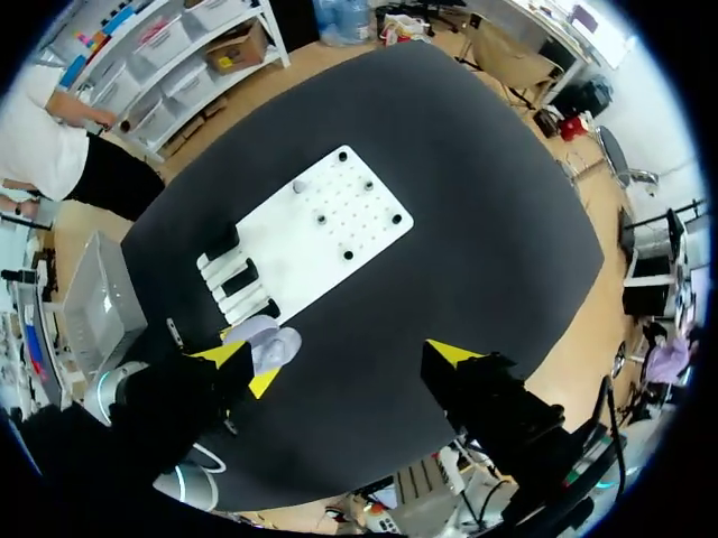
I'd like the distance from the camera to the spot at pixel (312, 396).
301 mm
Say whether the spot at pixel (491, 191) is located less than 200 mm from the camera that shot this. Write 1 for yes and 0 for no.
0
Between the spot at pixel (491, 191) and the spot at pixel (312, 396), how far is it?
417 mm
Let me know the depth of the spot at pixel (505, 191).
314 mm
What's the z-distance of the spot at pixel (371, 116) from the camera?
338 mm
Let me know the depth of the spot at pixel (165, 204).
351 mm
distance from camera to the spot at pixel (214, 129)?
1214 mm
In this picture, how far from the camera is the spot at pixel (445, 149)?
325 mm
